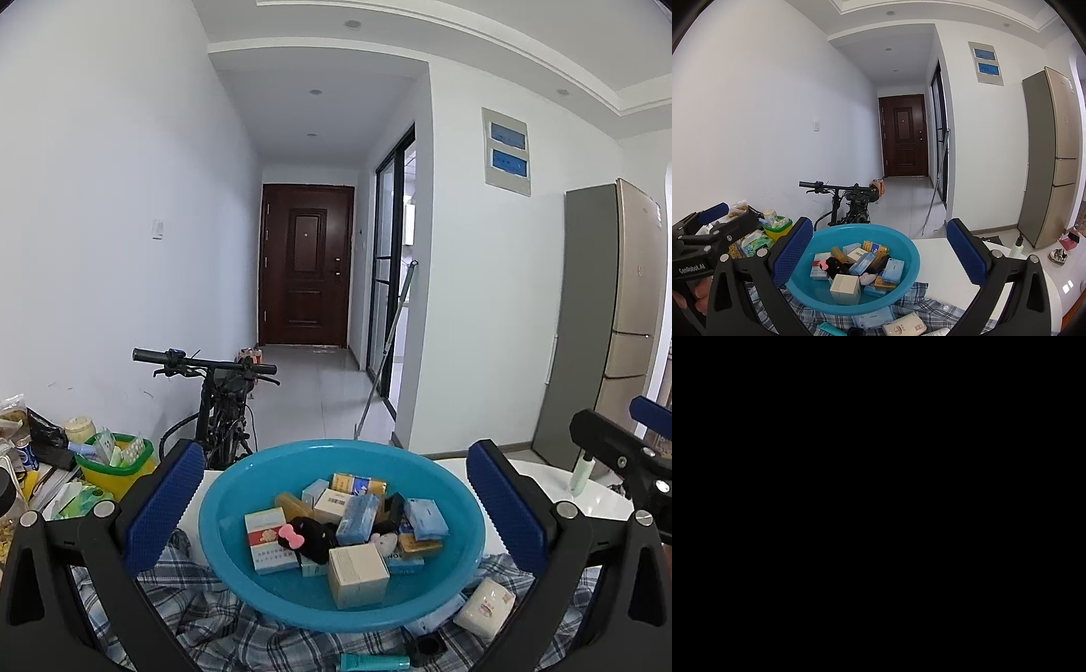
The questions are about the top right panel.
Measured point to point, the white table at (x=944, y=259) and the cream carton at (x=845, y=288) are 12.5 inches apart.
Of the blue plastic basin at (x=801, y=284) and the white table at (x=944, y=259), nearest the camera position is the blue plastic basin.
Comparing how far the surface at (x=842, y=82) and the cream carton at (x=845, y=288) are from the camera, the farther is the surface at (x=842, y=82).
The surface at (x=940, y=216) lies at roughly 81.7 inches from the camera.
